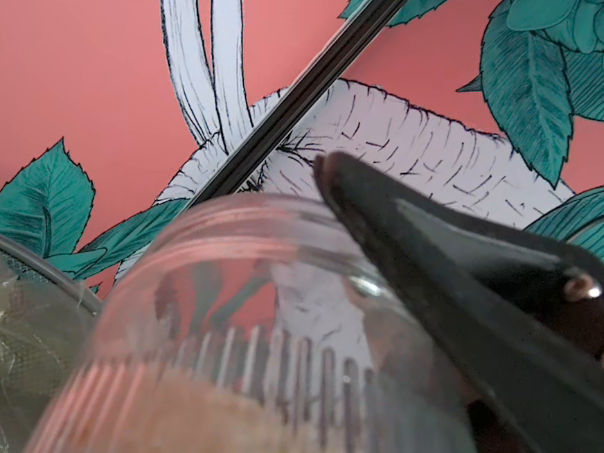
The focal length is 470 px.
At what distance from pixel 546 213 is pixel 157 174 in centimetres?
52.9

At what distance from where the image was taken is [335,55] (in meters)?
0.75

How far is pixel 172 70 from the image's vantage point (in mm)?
553

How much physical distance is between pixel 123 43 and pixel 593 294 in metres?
0.49

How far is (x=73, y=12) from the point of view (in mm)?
415

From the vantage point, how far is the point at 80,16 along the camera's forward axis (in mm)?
424

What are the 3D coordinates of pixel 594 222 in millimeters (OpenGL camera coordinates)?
(361, 2, -640)

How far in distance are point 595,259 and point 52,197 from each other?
1.845ft

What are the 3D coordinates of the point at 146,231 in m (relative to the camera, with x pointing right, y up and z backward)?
(-0.256, -0.008, -0.731)

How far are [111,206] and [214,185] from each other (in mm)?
188

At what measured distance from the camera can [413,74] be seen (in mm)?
741

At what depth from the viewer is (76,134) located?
0.51 m

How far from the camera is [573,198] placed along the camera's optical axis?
65.2cm

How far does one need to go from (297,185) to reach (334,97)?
0.473 ft

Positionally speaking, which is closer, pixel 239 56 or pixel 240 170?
pixel 239 56

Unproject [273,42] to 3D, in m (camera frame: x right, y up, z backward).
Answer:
(-0.045, 0.237, -0.657)

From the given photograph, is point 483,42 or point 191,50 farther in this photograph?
point 483,42

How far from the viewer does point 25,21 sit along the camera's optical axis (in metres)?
0.39

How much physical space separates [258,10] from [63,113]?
0.27 meters

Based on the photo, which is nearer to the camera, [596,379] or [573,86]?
[596,379]

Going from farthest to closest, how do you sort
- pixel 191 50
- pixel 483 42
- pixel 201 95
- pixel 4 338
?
pixel 483 42, pixel 201 95, pixel 191 50, pixel 4 338

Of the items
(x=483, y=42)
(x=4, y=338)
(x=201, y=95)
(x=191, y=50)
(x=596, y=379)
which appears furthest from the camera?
(x=483, y=42)

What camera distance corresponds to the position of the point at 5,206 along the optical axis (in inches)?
19.38
